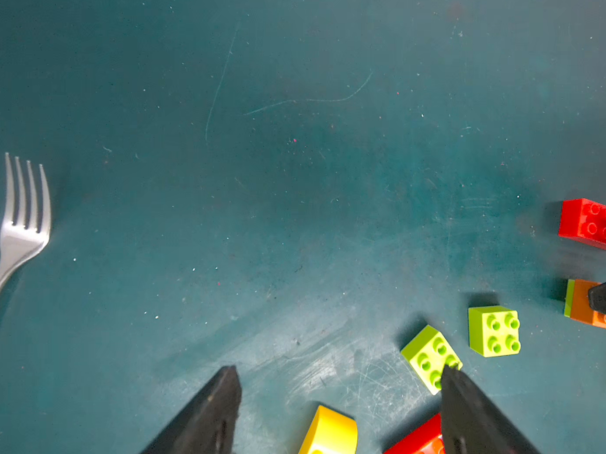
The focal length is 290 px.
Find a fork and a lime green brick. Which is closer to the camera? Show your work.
Fork: pixel (25, 235), depth ≈ 18.7 cm
Lime green brick: pixel (430, 353), depth ≈ 22.2 cm
Comparison: 18.7 < 22.2
Answer: fork
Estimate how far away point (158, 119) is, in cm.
20.9
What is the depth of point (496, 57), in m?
0.260
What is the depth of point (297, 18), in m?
0.231
